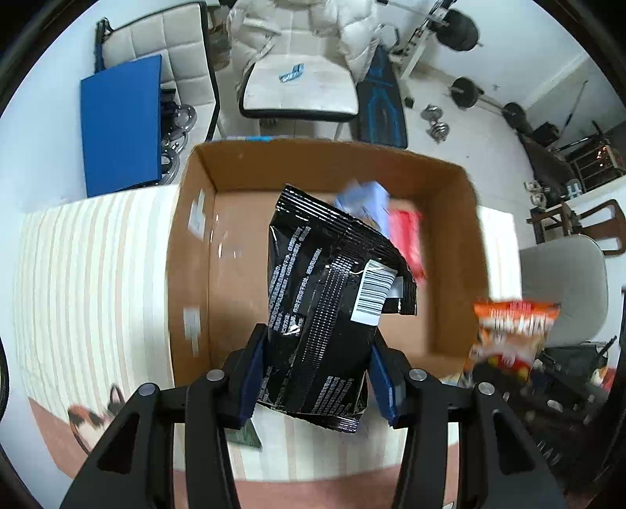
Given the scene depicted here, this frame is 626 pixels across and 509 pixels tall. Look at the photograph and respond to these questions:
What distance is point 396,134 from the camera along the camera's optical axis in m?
1.144

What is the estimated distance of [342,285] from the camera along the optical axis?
0.093 m

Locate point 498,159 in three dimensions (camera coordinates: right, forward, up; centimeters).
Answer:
(160.4, 144.4, 91.8)

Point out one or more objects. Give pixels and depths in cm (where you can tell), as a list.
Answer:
- striped tablecloth (89, 282)
- black snack bag (328, 297): 9.3 cm
- open cardboard box (313, 164): 27.1 cm
- blue packet (367, 203): 27.6 cm
- red packet (409, 238): 30.3 cm

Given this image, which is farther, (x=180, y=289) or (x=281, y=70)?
(x=281, y=70)

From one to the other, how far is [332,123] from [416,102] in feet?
2.593

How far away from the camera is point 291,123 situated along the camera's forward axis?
1.166m

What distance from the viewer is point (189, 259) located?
0.243 meters

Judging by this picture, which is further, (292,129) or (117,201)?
(292,129)

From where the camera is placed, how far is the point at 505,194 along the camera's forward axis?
54.68 inches

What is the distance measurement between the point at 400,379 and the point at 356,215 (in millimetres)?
239

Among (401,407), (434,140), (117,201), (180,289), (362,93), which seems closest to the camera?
(401,407)

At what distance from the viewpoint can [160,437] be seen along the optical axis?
4.8cm

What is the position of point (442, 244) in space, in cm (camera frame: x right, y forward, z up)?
(19.4, 31.8, 3.3)

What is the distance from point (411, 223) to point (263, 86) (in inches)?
32.02

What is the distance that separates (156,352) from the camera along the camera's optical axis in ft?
0.931

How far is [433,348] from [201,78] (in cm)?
98.7

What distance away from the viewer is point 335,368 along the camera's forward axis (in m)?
0.094
